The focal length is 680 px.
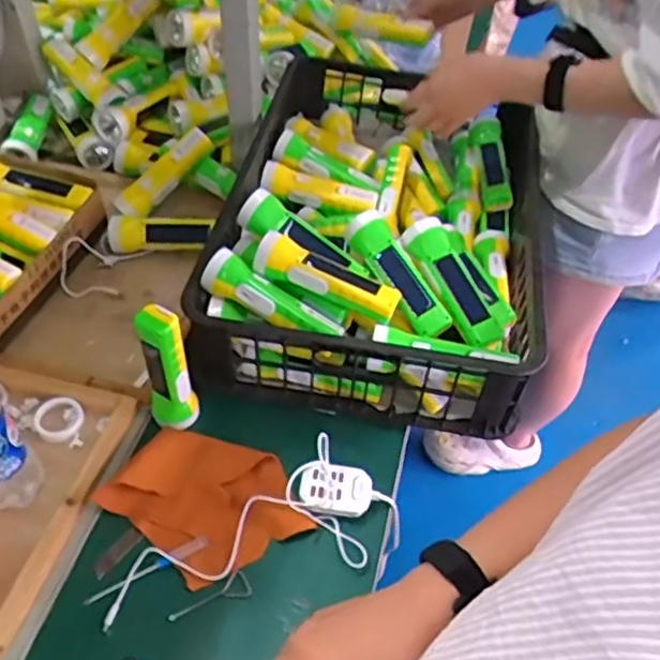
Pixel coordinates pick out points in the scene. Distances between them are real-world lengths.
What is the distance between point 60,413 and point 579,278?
2.522 feet

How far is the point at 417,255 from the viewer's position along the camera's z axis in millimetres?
848

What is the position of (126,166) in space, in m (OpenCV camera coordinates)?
(-0.334, -0.269, 1.112)

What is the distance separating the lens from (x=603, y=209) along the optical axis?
0.942 metres

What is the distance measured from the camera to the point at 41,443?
2.495 ft

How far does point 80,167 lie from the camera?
1121mm

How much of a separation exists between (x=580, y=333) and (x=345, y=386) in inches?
24.17

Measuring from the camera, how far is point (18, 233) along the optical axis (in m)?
0.877

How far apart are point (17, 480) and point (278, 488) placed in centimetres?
27.6

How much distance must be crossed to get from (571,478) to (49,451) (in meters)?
0.563

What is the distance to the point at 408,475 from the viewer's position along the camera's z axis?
1665 millimetres

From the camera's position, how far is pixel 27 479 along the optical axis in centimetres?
72.1

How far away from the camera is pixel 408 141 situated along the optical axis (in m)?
1.189

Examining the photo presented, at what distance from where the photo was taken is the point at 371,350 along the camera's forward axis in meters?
0.733

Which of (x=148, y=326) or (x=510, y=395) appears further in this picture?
(x=510, y=395)

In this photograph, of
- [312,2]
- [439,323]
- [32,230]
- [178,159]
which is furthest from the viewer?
[312,2]

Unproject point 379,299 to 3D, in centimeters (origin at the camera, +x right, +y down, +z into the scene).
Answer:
(5.6, -3.4, 75.3)

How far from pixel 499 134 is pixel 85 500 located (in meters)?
0.854

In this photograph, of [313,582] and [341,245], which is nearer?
[313,582]

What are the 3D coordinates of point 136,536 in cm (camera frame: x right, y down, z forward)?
(-20.1, 21.4, 70.1)

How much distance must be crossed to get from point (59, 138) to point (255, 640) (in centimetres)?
92.1

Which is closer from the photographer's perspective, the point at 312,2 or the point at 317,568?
the point at 317,568

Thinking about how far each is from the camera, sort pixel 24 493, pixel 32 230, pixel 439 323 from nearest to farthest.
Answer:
pixel 24 493, pixel 439 323, pixel 32 230
